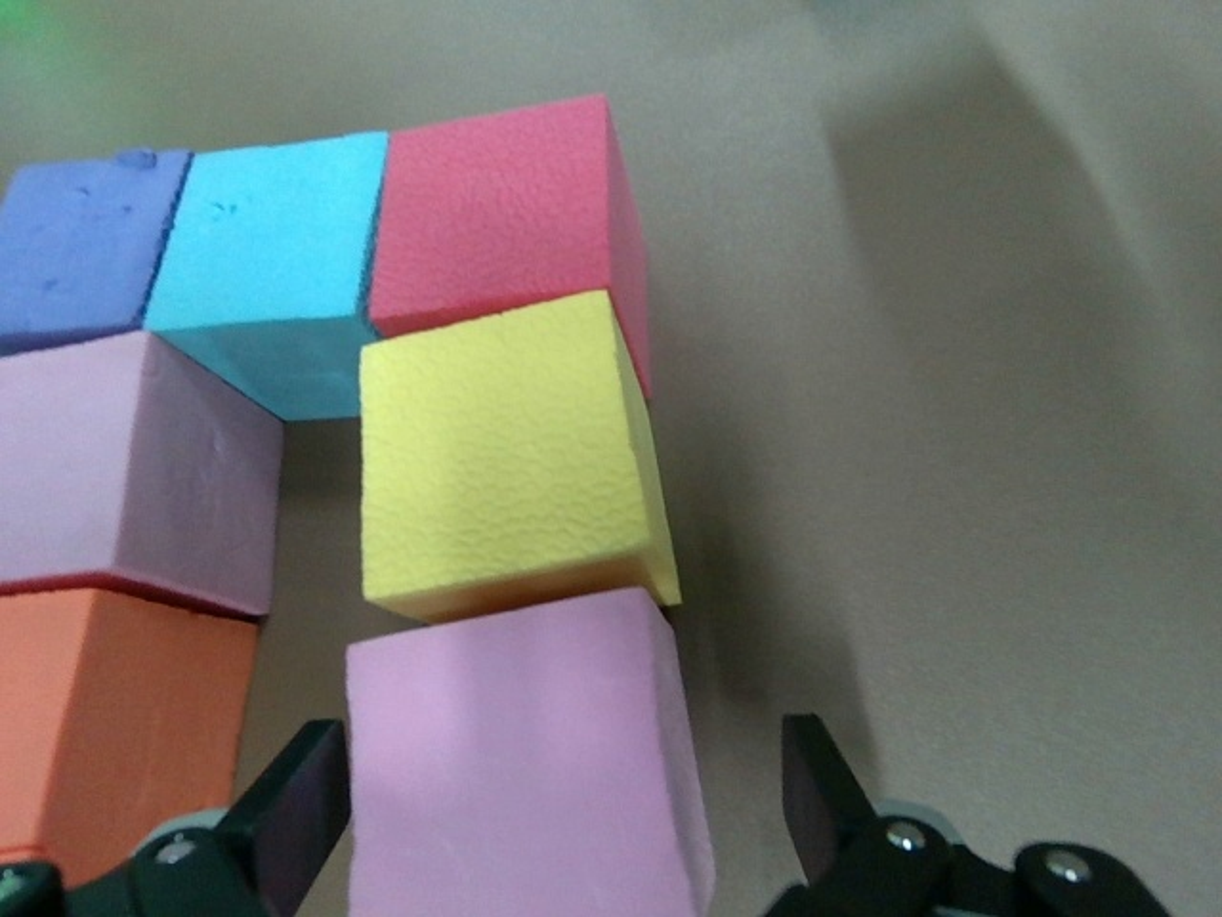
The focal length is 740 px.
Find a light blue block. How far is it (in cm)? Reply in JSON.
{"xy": [260, 287], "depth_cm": 18.7}
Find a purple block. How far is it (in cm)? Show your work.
Pixel: (138, 467)
Opposite edges: (127, 590), (146, 333)
Size in pixels = √((146 - 127)² + (590 - 333)²) = 258 px
Actual size ≈ 6.5 cm
Distance from the camera = focal length · actual size / size in pixels = 740 · 6.5 / 258 = 18.6 cm
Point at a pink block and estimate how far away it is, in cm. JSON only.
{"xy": [506, 209], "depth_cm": 18.1}
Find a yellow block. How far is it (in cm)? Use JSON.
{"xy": [510, 495], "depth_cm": 14.9}
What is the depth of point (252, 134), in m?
0.299
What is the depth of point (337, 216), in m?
0.191
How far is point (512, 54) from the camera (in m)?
0.288
